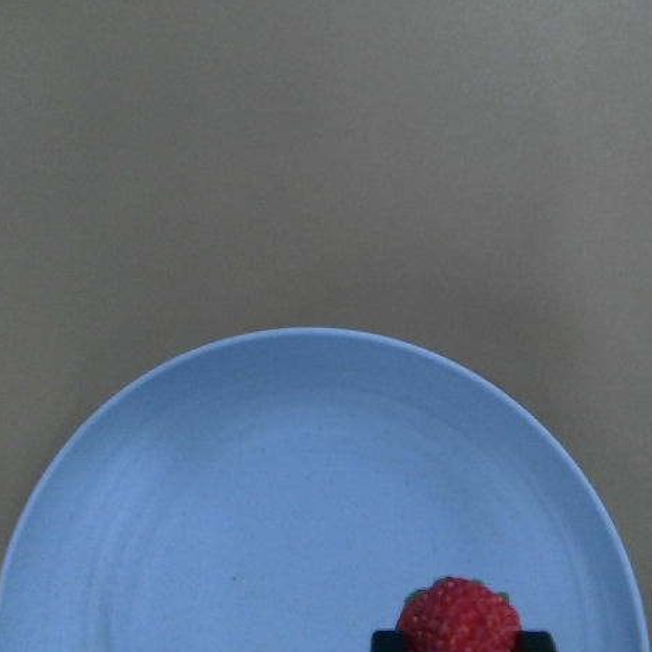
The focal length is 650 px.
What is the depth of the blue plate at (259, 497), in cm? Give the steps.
Real span ≈ 19.4 cm
Opposite edges: (36, 490), (591, 490)
Apparent span = 591 - 36 = 555 px
Distance = focal length * real span / apparent span = 650 * 19.4 / 555 = 22.7 cm
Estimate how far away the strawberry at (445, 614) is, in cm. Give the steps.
Real span ≈ 2.7 cm
Opposite edges: (400, 614), (516, 614)
Apparent span = 516 - 400 = 116 px
Distance = focal length * real span / apparent span = 650 * 2.7 / 116 = 15.1 cm
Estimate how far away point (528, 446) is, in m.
0.230
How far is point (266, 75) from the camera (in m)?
0.271
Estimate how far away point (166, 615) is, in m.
0.250
